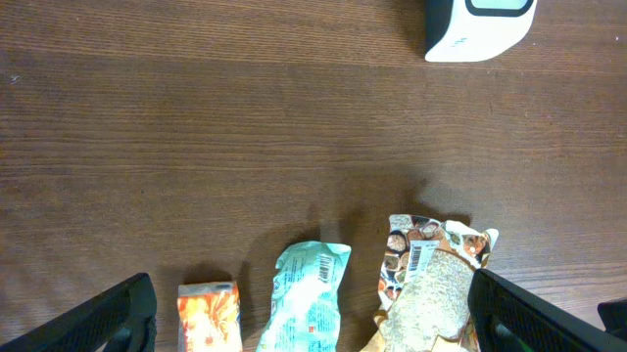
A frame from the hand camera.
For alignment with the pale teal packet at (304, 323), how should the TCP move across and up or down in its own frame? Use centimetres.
It's 0.9 cm left and 17.5 cm down.
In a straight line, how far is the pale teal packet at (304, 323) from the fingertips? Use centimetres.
Distance is 21.7 cm.
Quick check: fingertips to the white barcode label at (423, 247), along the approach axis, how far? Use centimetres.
About 17.4 cm, forward only.
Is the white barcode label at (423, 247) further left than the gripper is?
Nope
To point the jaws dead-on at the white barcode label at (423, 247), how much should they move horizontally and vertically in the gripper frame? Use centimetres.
Go 10.5 cm right and 12.4 cm down.
